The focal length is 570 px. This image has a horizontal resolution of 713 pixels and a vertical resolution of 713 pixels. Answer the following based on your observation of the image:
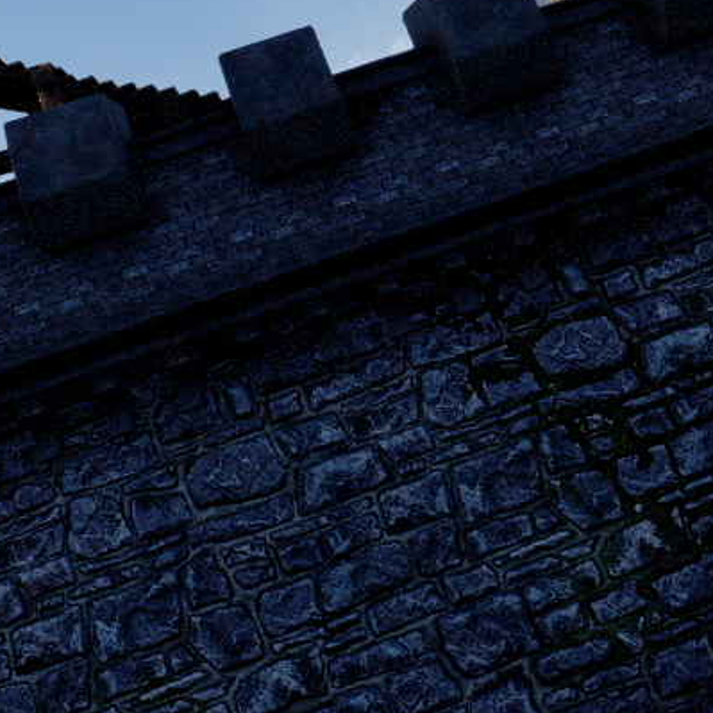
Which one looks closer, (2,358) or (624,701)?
(2,358)

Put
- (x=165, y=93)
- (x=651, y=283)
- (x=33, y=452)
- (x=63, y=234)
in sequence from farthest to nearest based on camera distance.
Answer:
(x=165, y=93) > (x=651, y=283) > (x=33, y=452) > (x=63, y=234)

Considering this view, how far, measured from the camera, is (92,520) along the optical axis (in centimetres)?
769

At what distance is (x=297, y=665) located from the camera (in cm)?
771

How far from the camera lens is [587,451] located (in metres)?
8.08

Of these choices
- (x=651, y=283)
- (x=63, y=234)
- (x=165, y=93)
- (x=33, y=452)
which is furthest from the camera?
(x=165, y=93)

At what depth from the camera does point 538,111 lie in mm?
7871

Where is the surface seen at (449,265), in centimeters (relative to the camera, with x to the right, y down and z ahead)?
(125, -129, 779)

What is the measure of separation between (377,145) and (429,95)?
42.1 inches

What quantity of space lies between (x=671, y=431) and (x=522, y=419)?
198 cm

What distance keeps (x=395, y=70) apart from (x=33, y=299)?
19.6 ft

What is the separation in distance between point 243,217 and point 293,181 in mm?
853

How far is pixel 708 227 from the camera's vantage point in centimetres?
839

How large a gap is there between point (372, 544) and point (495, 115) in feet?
20.0

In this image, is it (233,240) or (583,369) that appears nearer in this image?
(233,240)

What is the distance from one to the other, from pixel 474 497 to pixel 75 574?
17.4ft

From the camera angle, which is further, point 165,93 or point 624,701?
point 165,93

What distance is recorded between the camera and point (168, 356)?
7.53m

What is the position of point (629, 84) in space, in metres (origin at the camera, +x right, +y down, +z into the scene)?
(3.88, -3.90, 7.97)

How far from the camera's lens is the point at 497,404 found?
8.06 meters

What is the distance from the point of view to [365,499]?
25.9ft

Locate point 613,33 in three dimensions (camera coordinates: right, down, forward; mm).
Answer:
(3721, -4719, 8009)

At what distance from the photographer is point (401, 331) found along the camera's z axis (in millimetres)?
7859
